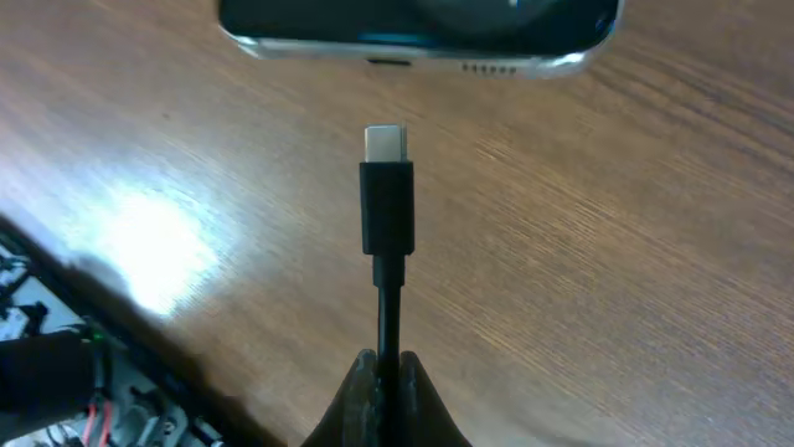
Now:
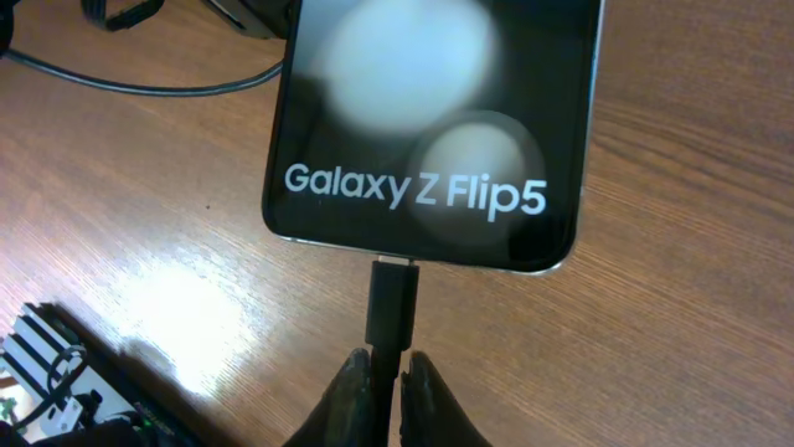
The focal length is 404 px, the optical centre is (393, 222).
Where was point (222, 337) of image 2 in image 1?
[179, 254]
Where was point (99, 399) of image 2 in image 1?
[45, 310]
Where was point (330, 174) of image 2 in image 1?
moved
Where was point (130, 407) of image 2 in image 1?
[80, 320]
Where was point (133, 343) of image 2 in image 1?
[84, 257]
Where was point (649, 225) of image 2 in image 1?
[628, 160]
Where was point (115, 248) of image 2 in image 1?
[62, 157]
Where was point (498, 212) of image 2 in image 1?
moved
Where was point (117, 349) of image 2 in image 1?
[66, 263]
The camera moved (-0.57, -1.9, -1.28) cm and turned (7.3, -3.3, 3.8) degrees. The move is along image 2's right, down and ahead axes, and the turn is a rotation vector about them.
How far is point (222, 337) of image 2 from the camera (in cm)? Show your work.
In image 1: (179, 254)
Lens distortion: small
Corrected for the turn = (179, 254) rotated by (-7.3, 3.3, -3.8) degrees = (208, 318)
Disparity in y = 318 − 337 = -19 px
Pixels from centre = 318 − 222 = 96 px
Depth = (focal length × move down − pixels from centre × move ahead) / disparity = (404 × (-1.9) − 96 × (-1.28)) / (-19) = (-767.6 − (-122.88)) / (-19) = -644.72 / (-19) = 33.9 cm
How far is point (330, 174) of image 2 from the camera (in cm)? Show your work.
In image 1: it moved, so can't triangulate
Estimated depth ≈ 9.4 cm
